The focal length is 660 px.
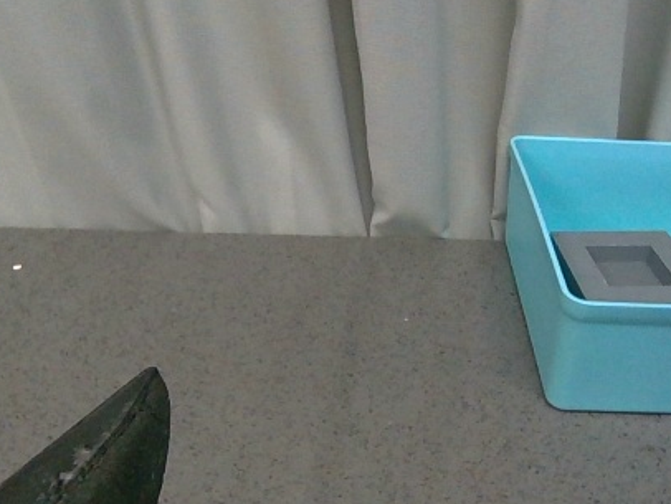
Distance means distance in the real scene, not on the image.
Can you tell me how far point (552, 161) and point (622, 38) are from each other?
0.385 feet

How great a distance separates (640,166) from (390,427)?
1.125ft

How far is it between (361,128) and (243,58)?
0.377 ft

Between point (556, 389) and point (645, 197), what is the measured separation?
0.853 ft

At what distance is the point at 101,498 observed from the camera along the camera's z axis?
79 mm

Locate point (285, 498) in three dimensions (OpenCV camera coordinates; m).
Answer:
(-0.030, 0.147, 0.392)

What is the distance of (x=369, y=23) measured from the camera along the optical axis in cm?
50.2

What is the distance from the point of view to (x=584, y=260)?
0.452 metres

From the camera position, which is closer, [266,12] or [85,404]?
[85,404]

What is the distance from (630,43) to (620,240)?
0.178 m

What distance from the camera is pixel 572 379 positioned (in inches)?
16.64

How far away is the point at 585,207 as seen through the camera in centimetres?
61.0

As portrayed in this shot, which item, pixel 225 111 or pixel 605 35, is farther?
pixel 225 111

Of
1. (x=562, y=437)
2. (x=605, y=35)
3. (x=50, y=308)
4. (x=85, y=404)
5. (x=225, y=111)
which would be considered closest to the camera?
(x=562, y=437)

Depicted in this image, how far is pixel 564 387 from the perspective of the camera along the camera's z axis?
42.9 centimetres

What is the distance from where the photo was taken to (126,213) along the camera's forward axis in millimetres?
640

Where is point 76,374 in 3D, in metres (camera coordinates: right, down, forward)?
(-0.186, 0.089, 0.486)

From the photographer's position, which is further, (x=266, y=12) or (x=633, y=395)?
(x=266, y=12)

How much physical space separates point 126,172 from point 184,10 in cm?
15.7

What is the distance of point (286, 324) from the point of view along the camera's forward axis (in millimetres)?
531

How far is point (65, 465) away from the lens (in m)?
0.077

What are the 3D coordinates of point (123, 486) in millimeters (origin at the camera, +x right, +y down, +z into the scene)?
(-26, 29, 83)

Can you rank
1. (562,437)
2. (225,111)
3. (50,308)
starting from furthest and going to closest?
(225,111) > (50,308) > (562,437)
